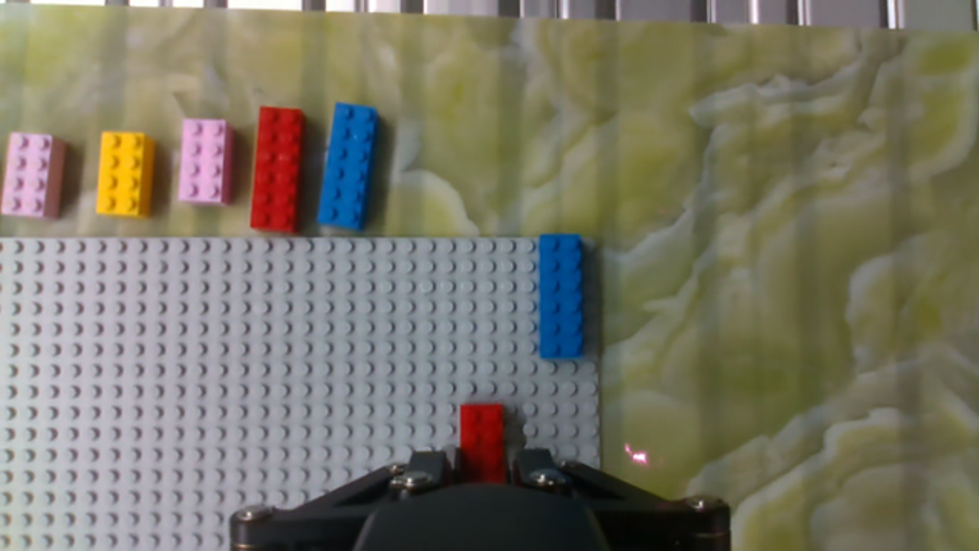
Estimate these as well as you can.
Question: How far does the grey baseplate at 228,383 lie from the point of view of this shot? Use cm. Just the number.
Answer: 26.6

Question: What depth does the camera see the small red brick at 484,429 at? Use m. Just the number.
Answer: 0.258

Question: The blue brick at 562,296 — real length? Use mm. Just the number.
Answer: 47

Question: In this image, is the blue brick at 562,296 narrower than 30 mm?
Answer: Yes

